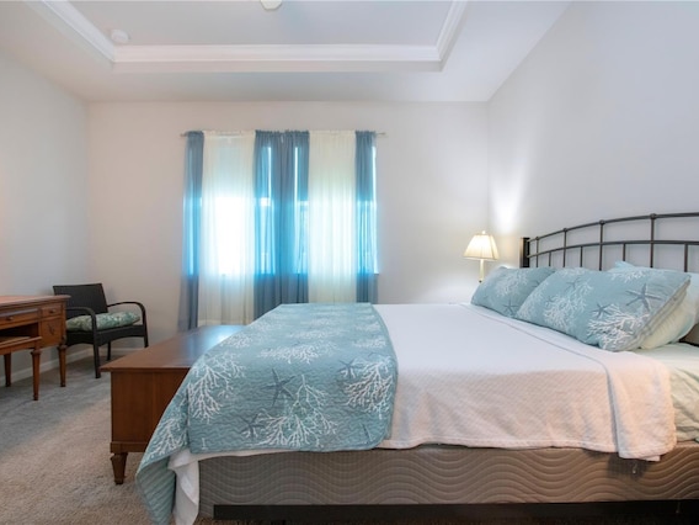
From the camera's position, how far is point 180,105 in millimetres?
3756

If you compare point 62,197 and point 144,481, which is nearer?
point 144,481

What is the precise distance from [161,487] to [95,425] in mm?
1447

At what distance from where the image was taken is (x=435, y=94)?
11.7 ft

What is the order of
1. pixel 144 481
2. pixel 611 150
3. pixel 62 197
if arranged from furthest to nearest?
1. pixel 62 197
2. pixel 611 150
3. pixel 144 481

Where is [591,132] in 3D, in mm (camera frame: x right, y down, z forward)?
(1460, -783, 2133)

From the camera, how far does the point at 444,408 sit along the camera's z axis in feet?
3.77

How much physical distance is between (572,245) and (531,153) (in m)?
0.93

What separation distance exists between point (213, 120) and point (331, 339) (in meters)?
3.22

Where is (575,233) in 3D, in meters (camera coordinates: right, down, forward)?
(1.49, -0.19, 2.33)

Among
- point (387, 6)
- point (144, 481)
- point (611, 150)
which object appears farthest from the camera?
point (387, 6)

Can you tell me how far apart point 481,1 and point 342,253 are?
7.62 feet

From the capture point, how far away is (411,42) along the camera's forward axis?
3.05 m

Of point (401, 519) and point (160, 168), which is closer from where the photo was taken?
point (401, 519)

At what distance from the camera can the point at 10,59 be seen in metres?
2.89

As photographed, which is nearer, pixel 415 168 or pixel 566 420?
pixel 566 420

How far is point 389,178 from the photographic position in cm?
378

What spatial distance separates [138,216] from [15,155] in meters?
1.07

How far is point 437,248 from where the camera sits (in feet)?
12.4

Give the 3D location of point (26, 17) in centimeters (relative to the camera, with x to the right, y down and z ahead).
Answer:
(-225, -170, 246)

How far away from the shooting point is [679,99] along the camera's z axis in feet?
5.10

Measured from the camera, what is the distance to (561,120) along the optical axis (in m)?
2.43

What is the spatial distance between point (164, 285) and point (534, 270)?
3.53 metres
